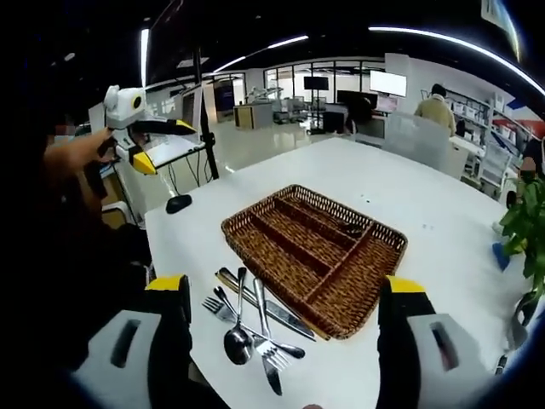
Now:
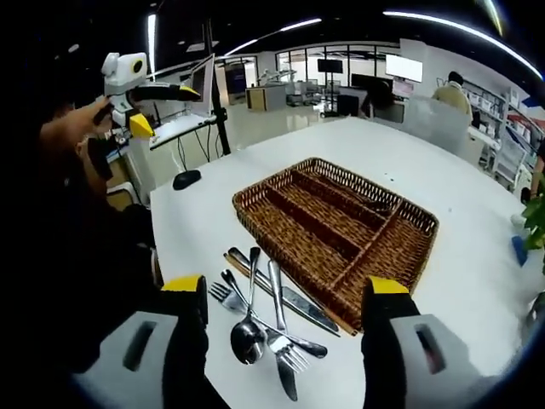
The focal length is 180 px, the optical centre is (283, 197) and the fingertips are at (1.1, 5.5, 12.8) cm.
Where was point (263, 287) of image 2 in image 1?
[249, 301]
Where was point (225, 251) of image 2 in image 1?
[216, 271]
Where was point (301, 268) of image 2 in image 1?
[280, 285]
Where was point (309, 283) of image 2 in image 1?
[287, 297]
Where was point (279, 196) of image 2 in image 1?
[262, 222]
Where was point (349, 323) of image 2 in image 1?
[322, 329]
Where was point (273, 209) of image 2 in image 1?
[257, 233]
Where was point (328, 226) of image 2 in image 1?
[303, 248]
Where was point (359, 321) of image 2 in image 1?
[330, 327]
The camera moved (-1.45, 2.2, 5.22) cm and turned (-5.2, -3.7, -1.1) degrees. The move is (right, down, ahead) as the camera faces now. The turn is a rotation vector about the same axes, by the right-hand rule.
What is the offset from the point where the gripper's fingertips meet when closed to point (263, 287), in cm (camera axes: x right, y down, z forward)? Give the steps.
Match in image 1: (249, 301)
Lens distortion: too large to triangulate
Depth by eye ~ 25.3 cm
Right of the camera ~ -3.1 cm
Down from the camera ~ 13.9 cm
Offset = (right, down, depth) - fingertips = (-3.1, 13.9, 25.3) - (1.1, 5.5, 12.8) = (-4.2, 8.4, 12.5) cm
Is that point where the fingertips would close? no
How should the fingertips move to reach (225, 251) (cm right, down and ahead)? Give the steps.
Match in image 1: (216, 271)
Lens distortion: too large to triangulate
Depth by eye ~ 31.2 cm
Right of the camera ~ -10.8 cm
Down from the camera ~ 10.0 cm
Offset = (right, down, depth) - fingertips = (-10.8, 10.0, 31.2) - (1.1, 5.5, 12.8) = (-11.9, 4.5, 18.4) cm
Is that point where the fingertips would close? no
